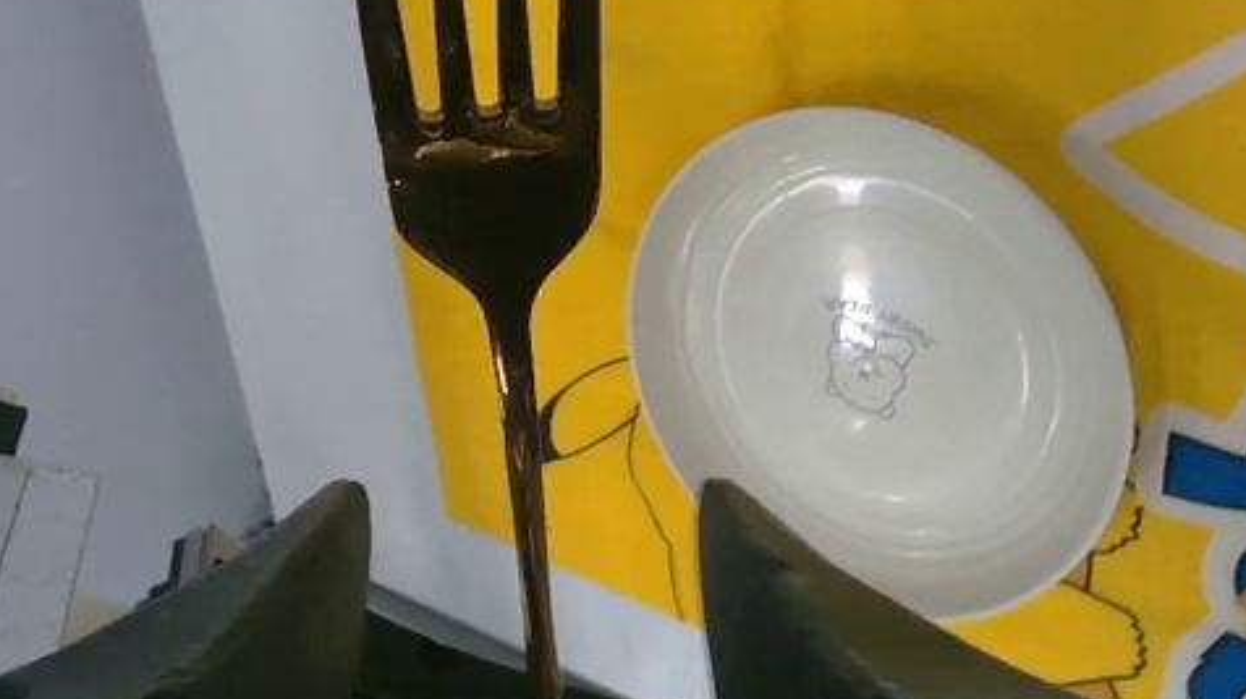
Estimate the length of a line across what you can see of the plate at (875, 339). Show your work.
Physical size: about 19.2 cm
Edges: (649, 221), (1123, 474)
Size in the image = sqrt((1123 - 649)^2 + (474 - 221)^2) = 537 px
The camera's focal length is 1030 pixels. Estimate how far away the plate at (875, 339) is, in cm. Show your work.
Depth = focal length * physical size / size in the image = 1030 * 19.2 / 537 = 36.8 cm
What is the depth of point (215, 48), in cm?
64.2
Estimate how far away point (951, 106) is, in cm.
34.0
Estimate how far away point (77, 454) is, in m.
0.782
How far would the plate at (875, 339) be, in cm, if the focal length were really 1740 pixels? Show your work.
Depth = focal length * physical size / size in the image = 1740 * 19.2 / 537 = 62.2 cm
